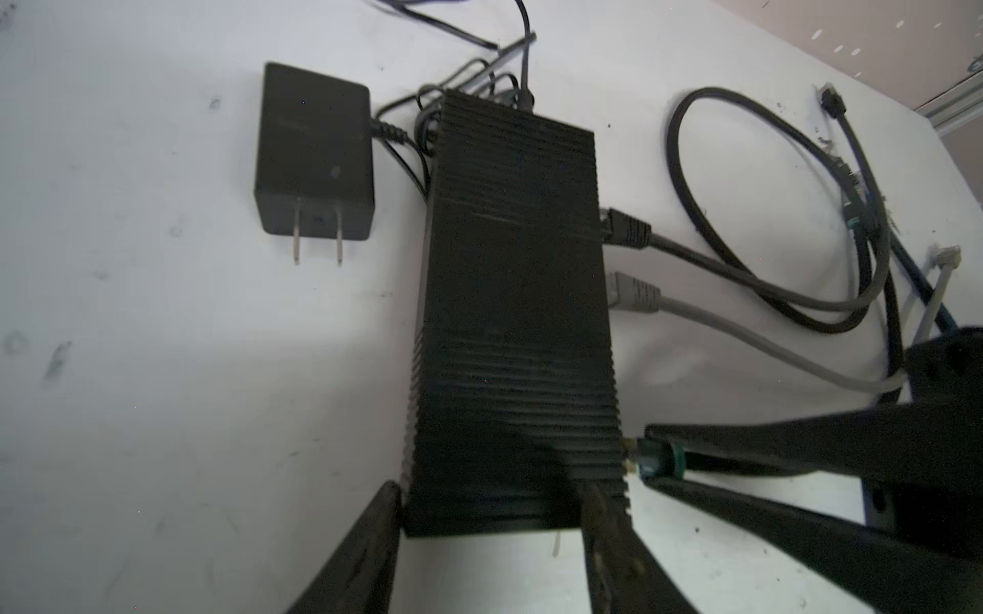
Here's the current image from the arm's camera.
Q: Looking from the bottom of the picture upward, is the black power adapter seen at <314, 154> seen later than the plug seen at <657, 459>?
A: yes
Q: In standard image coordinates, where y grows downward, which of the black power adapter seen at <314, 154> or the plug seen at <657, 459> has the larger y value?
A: the plug
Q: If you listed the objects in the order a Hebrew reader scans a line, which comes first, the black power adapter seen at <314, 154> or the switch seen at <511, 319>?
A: the switch
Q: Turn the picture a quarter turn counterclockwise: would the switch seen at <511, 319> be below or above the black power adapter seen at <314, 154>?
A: above
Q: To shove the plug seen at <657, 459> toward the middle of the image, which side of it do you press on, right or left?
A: right
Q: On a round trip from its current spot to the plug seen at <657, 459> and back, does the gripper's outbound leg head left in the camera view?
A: no
